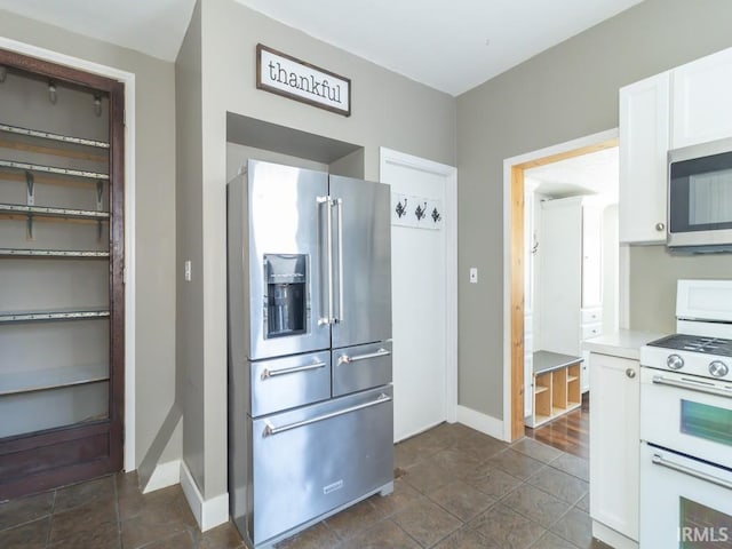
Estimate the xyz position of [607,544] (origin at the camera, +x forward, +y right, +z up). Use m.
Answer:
(1.72, 1.21, -1.35)

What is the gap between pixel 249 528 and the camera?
1703mm

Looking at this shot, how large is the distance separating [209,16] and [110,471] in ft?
9.54

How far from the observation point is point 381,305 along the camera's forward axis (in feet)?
7.07

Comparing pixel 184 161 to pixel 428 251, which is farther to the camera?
pixel 428 251

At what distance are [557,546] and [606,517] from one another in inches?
11.0

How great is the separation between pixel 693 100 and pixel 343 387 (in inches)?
89.5

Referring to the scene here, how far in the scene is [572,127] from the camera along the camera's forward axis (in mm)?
2369

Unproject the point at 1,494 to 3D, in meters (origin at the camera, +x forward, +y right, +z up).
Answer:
(2.04, -2.15, -1.30)

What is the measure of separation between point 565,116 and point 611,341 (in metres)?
1.59

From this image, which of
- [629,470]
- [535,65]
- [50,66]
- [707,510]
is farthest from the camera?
[535,65]

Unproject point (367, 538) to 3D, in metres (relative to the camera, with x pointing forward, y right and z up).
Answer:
(1.79, 0.01, -1.37)

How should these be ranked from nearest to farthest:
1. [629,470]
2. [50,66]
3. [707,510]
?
[707,510]
[629,470]
[50,66]

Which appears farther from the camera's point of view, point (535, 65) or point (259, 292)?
point (535, 65)

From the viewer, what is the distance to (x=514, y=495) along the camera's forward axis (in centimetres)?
212

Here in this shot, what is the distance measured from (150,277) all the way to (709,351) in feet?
10.1

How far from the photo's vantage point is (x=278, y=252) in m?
1.77

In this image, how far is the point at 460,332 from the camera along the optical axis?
316cm

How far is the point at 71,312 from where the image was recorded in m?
2.21

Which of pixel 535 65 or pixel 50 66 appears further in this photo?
pixel 535 65

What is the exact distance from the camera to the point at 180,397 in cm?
240

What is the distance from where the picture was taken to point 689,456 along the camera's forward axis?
4.62ft

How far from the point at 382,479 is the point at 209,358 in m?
1.27
